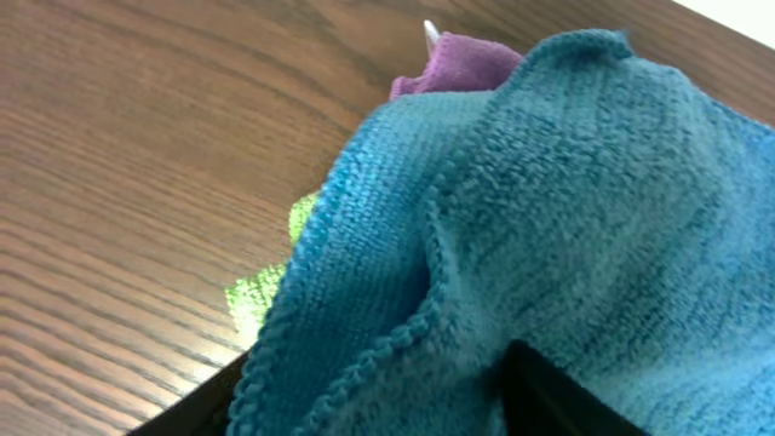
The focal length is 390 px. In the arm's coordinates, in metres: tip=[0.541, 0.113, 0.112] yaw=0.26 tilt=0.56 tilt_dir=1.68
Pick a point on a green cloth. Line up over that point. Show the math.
Green cloth: pixel (251, 292)
Where the gripper would land: (367, 301)
Offset right in the image ≈ -0.045 m
Offset up in the image ≈ 0.010 m
Image right, in the arm's axes = (cos(yaw), sin(yaw)) = (cos(0.26), sin(0.26)) = (0.966, 0.257)
Image up, in the arm's axes = (-sin(yaw), cos(yaw)) = (-0.257, 0.966)
Move = offset right * image right + offset up * image up = -0.045 * (0.966, 0.257) + 0.010 * (-0.257, 0.966) = (-0.046, -0.002) m
Target = tip + move = (0.541, 0.113) + (-0.046, -0.002) = (0.495, 0.111) m
Length of the move = sqrt((-0.046)^2 + (-0.002)^2) = 0.046 m
Lined up to begin with (within 0.02 m)? 0.046 >= 0.02, so no
